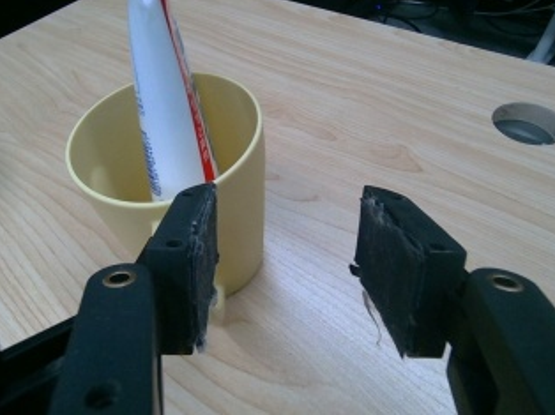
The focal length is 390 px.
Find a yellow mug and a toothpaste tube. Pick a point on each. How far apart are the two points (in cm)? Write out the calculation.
Yellow mug: at (105, 163), depth ~ 19.0 cm
Toothpaste tube: at (181, 163), depth ~ 16.3 cm
Difference in the image plane ~ 4.3 cm
Depth difference = 19.0 - 16.3 = 2.7 cm
Total distance = sqrt(difference in the image plane**2 + depth difference**2) = sqrt(4.3**2 + 2.7**2) = 5.1 cm
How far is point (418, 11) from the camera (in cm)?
169.2
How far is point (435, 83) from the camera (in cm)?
32.8
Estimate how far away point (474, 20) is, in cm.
160.1
